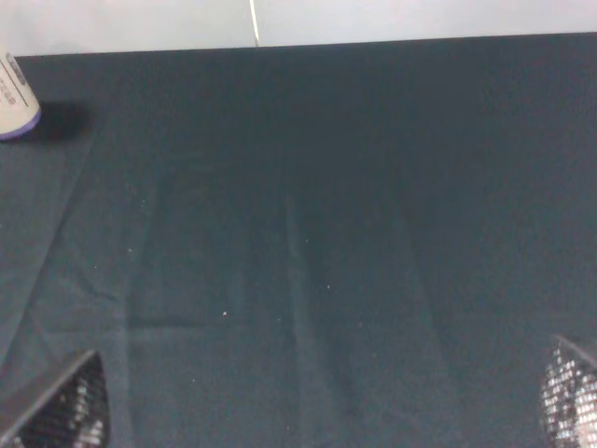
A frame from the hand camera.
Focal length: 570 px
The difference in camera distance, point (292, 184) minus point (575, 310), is 10.1 cm.
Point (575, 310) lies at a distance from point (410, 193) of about 16.1 cm.
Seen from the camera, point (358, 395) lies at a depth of 38.6 cm.
